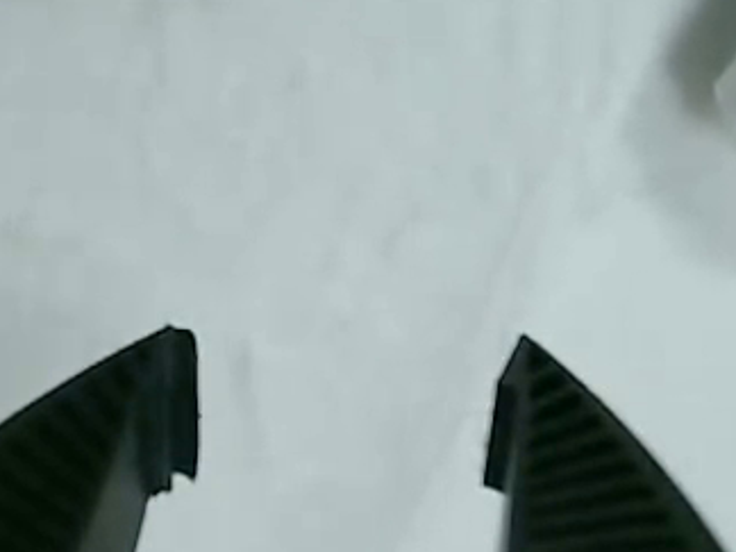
Check if pixel 271,171 is closer to camera than pixel 48,519. (Y/N)
N.
Looking at this photo, what's the depth of pixel 169,373, in cm? Just the number.
12.4
If I'm looking through this camera, how far away is pixel 571,446, in cm? Just the number.
11.2
How far away from the viewer does pixel 457,55 sit, in cm? Just the number.
19.8
From the camera, how far is pixel 500,198, in cm? Just the number.
21.0
